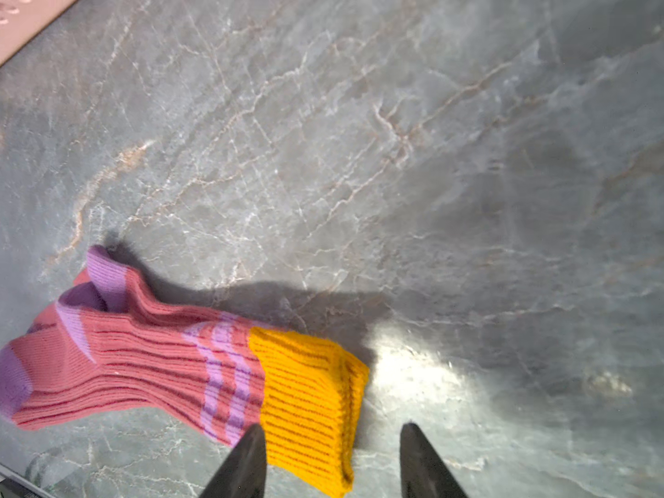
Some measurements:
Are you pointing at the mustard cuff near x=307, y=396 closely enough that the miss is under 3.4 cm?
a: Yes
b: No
a: Yes
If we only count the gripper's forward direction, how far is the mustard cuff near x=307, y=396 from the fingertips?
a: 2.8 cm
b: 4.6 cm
a: 2.8 cm
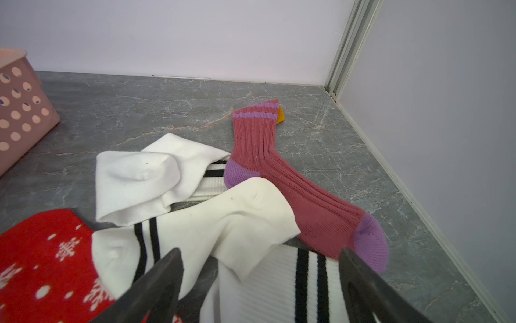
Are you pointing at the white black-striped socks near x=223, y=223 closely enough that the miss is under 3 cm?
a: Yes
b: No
b: No
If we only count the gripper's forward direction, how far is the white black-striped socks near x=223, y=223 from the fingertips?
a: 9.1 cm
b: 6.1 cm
b: 6.1 cm
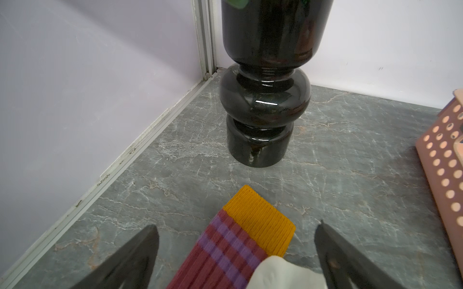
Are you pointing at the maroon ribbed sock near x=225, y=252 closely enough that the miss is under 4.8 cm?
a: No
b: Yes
a: No
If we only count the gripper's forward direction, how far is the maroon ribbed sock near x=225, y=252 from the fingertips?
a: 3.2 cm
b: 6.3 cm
a: 3.2 cm
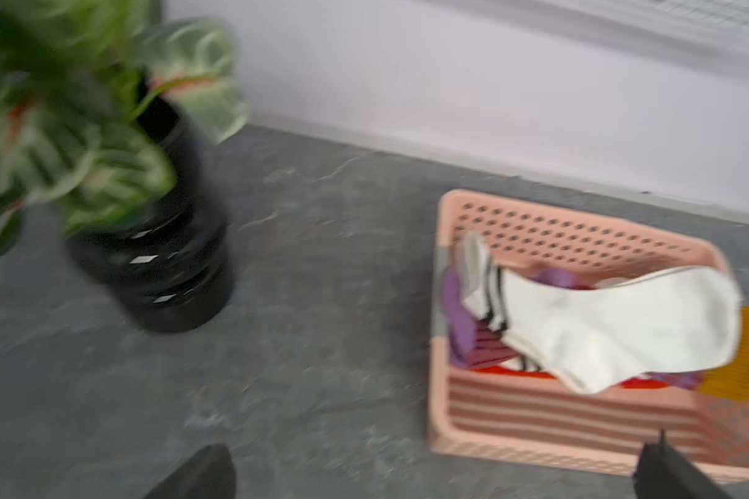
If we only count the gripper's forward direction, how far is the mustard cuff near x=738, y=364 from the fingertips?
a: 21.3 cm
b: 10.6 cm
a: 21.3 cm
